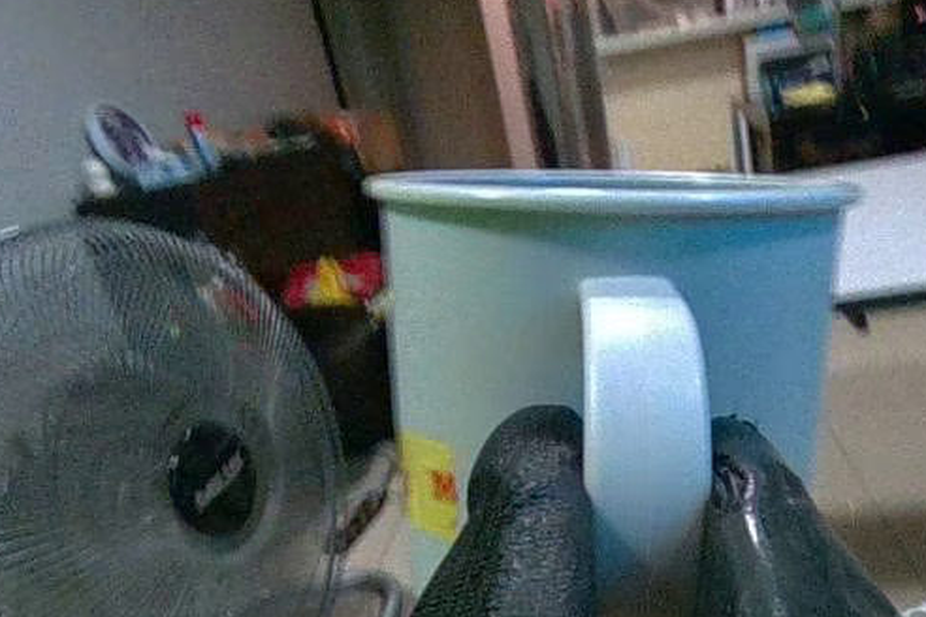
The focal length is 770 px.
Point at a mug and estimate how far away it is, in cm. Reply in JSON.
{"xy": [655, 303], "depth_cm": 8.7}
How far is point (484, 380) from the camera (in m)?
0.118
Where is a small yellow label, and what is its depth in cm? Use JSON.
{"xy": [430, 465], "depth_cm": 13.4}
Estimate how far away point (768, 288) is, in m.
0.113
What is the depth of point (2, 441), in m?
0.488
